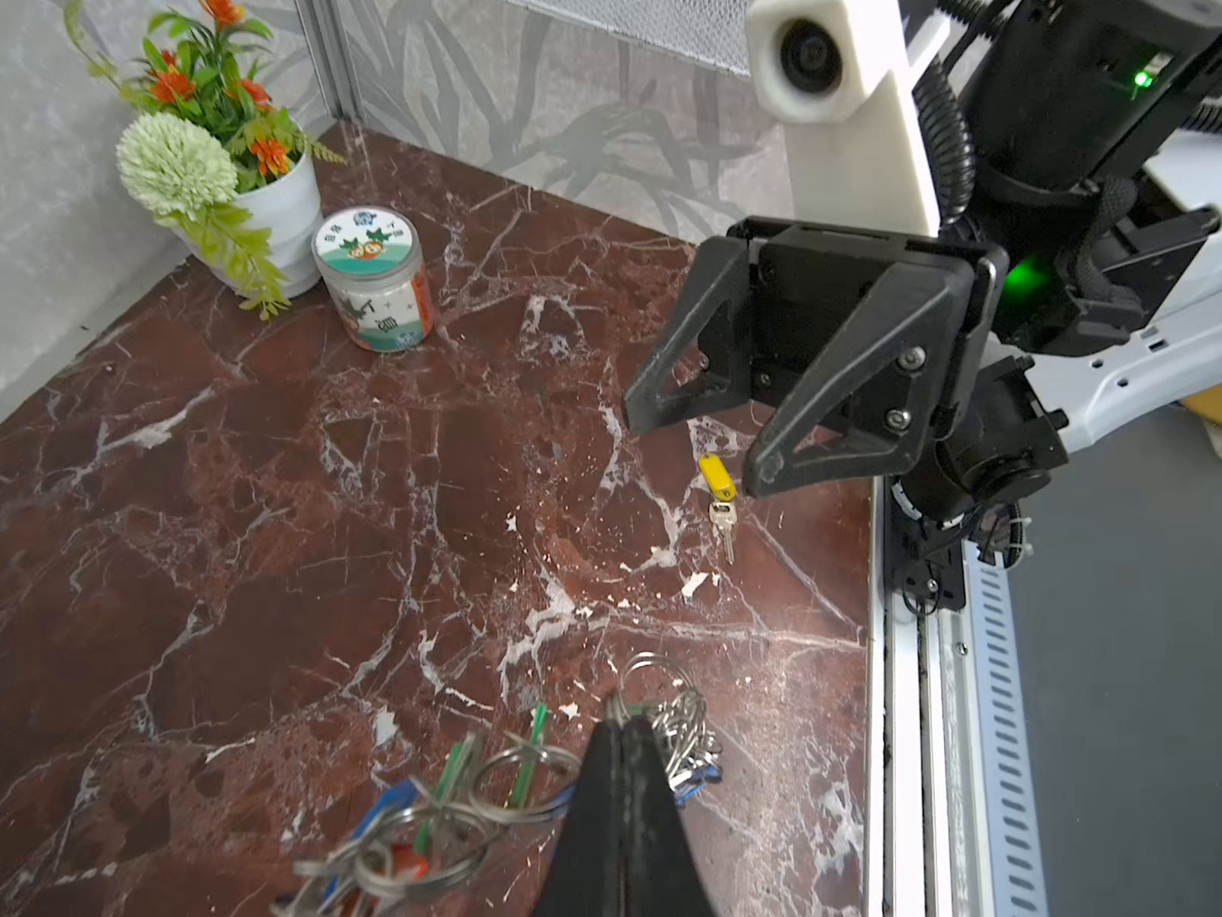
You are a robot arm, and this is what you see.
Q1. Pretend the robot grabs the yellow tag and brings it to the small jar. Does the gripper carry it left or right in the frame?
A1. left

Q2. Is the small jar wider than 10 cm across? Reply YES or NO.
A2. NO

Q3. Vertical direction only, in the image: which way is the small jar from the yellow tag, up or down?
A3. up

